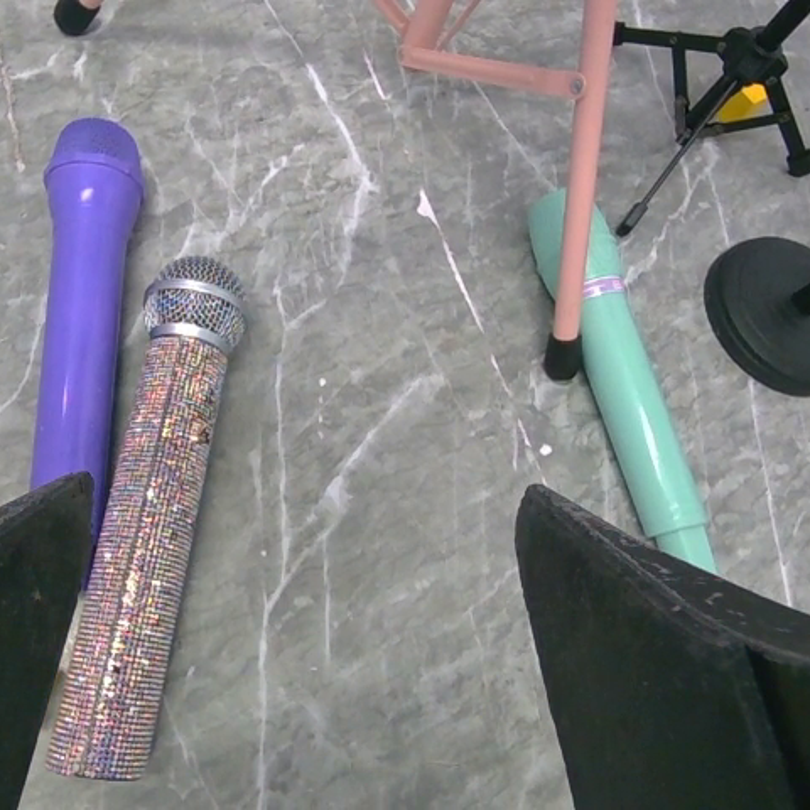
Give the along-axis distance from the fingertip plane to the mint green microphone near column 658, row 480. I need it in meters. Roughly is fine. The mint green microphone near column 658, row 480 is 0.13 meters ahead.
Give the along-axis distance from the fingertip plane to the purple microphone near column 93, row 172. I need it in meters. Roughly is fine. The purple microphone near column 93, row 172 is 0.23 meters ahead.
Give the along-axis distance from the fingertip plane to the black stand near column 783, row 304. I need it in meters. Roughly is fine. The black stand near column 783, row 304 is 0.26 meters ahead.
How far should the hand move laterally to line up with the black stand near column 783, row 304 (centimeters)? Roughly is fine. Around 29 centimeters to the right.
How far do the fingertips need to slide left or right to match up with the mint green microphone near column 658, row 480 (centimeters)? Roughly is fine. Roughly 17 centimeters to the right for the mint green microphone near column 658, row 480.
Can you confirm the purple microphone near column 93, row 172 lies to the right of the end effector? no
